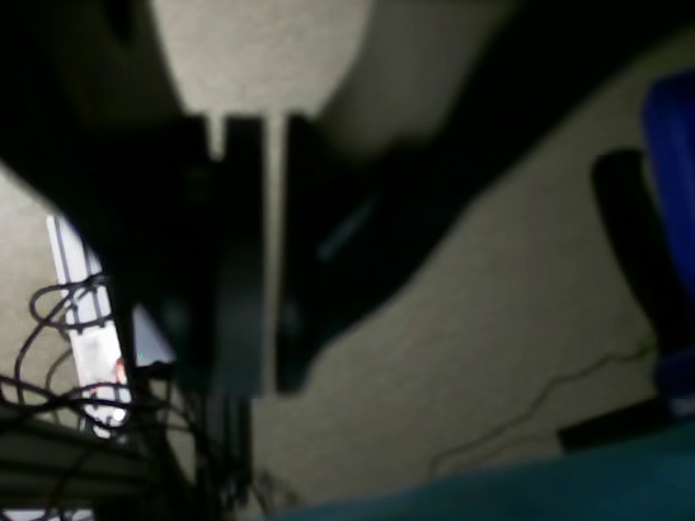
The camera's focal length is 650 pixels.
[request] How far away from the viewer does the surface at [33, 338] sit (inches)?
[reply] 40.0 inches
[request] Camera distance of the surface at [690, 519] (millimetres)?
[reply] 151 millimetres
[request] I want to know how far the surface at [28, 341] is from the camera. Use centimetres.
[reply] 101.6 centimetres
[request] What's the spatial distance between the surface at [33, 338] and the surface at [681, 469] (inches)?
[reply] 41.0 inches
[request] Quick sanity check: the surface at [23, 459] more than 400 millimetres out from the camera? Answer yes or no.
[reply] yes
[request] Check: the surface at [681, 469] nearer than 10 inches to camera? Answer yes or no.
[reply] yes
